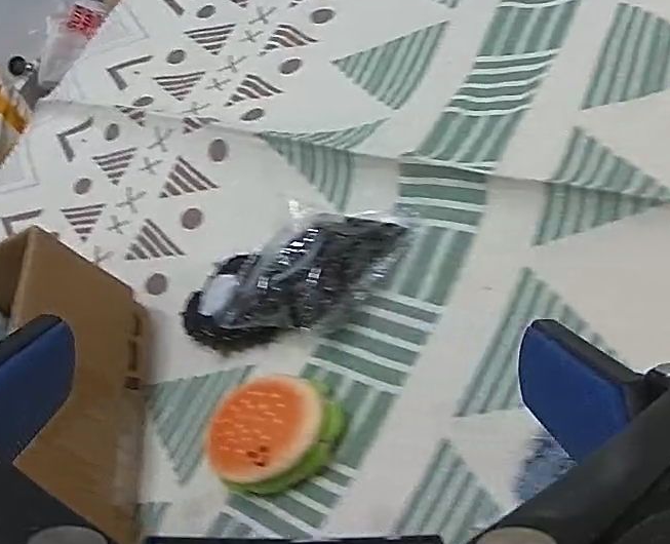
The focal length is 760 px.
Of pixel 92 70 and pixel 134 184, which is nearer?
pixel 134 184

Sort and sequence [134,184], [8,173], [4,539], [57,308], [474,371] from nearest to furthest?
[4,539] < [474,371] < [57,308] < [134,184] < [8,173]

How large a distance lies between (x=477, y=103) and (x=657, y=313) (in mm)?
160

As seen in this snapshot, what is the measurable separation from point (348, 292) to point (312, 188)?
9.2cm

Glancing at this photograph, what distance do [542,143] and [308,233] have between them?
0.408 ft

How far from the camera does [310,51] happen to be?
19.21 inches

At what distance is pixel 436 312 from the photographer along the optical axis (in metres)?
0.34

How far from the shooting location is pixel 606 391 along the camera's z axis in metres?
0.10

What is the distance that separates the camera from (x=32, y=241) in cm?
36.2

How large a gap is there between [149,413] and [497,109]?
24.3cm

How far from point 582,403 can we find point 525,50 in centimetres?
32.2

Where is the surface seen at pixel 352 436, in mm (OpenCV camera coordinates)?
(8, 72, 330)

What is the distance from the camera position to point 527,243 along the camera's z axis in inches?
13.03

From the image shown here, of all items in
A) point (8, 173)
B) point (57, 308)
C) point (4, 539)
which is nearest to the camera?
point (4, 539)

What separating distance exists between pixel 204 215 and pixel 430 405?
0.20 meters

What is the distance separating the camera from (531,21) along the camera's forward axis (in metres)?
0.40

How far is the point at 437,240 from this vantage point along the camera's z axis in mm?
358

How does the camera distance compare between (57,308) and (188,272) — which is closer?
(57,308)

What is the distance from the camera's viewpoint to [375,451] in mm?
321

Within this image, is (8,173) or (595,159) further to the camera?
(8,173)

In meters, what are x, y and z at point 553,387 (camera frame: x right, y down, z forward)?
(0.035, 0.020, 0.121)

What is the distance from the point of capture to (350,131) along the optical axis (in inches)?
16.43

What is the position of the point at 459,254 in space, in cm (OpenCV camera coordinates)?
(5.7, -0.8, 34.9)
